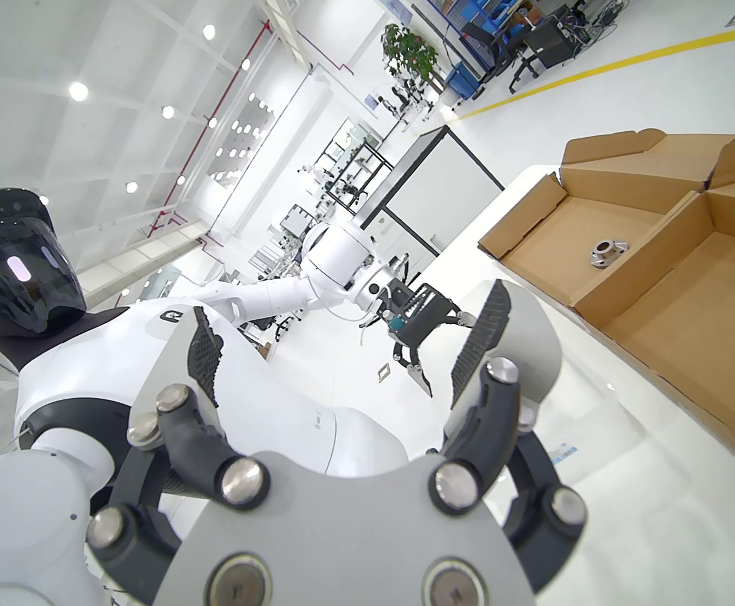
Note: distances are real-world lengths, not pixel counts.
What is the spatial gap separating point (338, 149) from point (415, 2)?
264.8 cm

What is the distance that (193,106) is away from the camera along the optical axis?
458.6cm

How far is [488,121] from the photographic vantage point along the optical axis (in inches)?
137.28

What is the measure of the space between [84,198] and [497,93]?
244.66 inches

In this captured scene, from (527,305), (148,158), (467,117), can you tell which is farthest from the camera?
(148,158)

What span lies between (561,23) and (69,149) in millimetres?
5877

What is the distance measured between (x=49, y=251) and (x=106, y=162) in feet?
17.257

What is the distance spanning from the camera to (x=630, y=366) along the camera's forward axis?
1.138 feet

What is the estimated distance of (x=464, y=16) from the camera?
10.701 feet

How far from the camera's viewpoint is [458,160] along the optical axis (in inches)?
40.68

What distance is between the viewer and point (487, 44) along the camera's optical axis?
3.230 m

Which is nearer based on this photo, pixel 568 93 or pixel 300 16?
pixel 568 93

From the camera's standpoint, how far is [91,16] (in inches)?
92.88

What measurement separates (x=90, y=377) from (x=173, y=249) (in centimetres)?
638.5

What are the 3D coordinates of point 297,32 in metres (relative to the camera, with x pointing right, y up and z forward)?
(-1.318, 5.050, 4.831)

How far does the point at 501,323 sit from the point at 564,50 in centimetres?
413.5

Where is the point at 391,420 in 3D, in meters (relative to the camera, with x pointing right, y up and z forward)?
(0.132, -0.743, 1.816)

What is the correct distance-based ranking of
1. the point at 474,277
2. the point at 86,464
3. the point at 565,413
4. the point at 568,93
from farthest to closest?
the point at 568,93 > the point at 474,277 > the point at 565,413 > the point at 86,464

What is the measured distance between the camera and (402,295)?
371mm

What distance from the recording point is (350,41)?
15.637 ft

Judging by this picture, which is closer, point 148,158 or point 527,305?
point 527,305

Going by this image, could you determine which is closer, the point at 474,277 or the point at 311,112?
the point at 474,277

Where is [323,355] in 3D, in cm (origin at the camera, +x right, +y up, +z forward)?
(-57.4, -64.8, 347.3)
